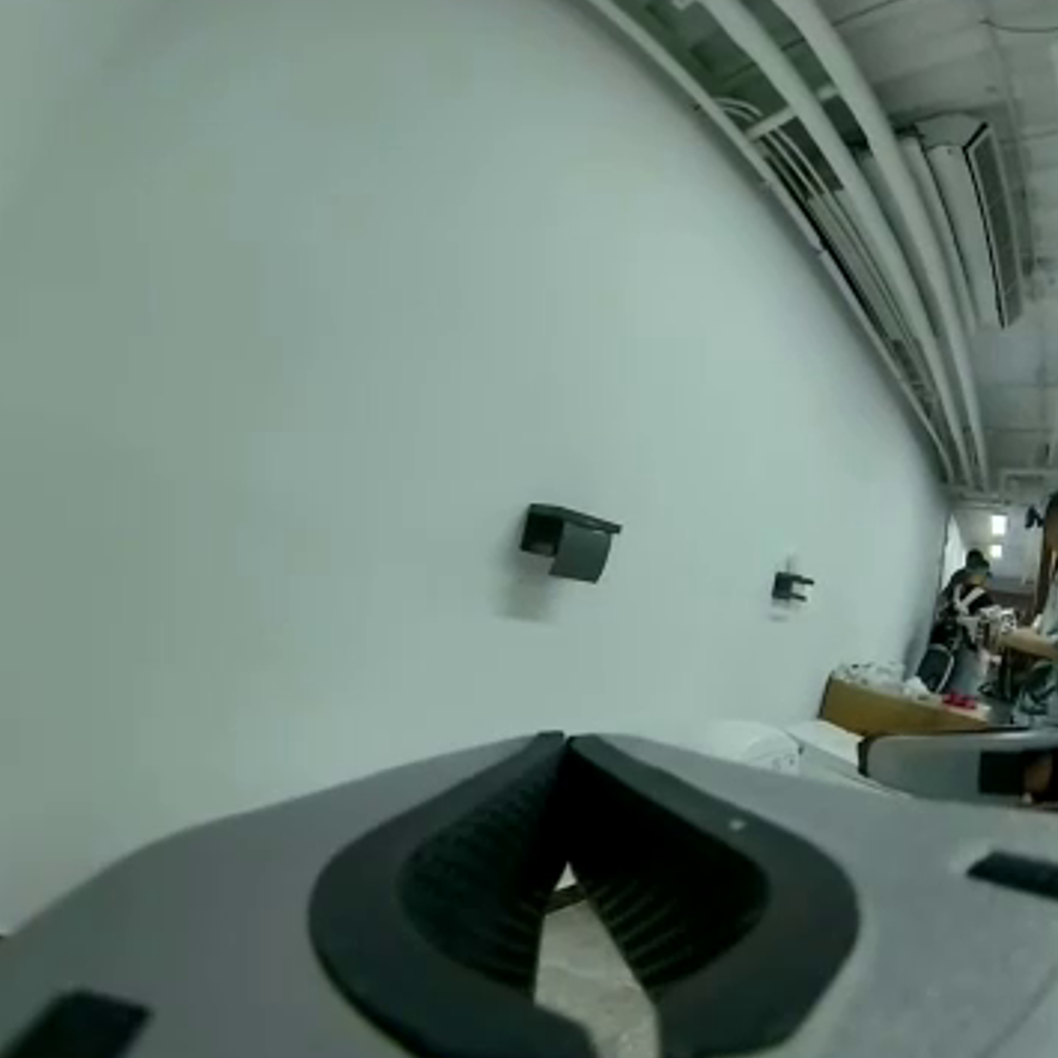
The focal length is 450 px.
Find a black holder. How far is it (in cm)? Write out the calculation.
Position in the image: (573, 540)
Opposite edges: (522, 529), (607, 557)
Apparent size = √((607 - 522)² + (557 - 529)²) = 89 px
True size ≈ 18.1 cm
Depth = focal length × true size / apparent size = 450 × 18.1 / 89 = 91.5 cm
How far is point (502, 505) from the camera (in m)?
0.882
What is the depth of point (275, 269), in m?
0.591
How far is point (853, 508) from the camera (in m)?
2.135
